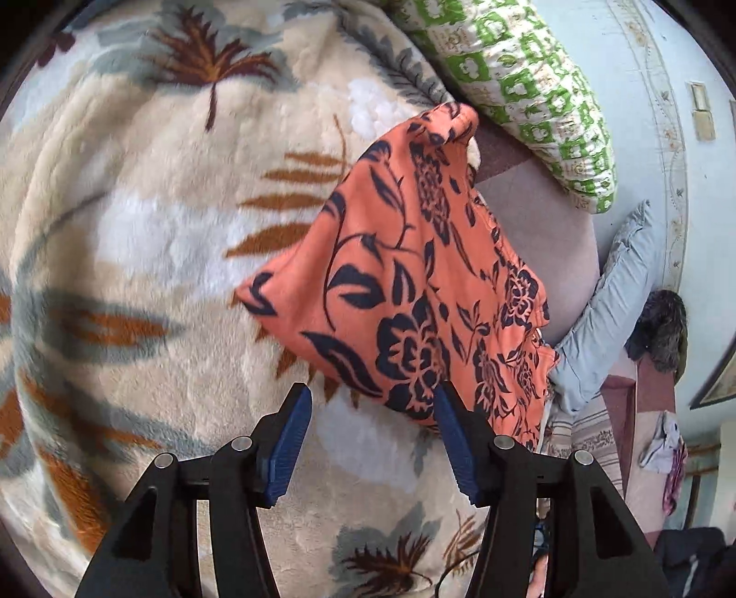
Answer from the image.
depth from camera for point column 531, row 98 21.4cm
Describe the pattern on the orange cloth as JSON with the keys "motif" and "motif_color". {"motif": "flowers and leaves", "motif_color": "dark navy or black"}
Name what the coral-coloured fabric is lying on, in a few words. On the cream plush blanket.
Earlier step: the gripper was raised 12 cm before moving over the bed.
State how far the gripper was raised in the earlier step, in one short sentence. The gripper was raised 12 cm.
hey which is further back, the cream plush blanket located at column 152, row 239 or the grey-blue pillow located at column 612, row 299 The grey-blue pillow
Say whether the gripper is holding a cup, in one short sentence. No, the gripper isn't holding a cup.
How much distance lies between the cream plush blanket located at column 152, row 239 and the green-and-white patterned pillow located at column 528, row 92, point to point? 36.2cm
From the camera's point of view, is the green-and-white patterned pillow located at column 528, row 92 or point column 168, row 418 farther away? The green-and-white patterned pillow located at column 528, row 92
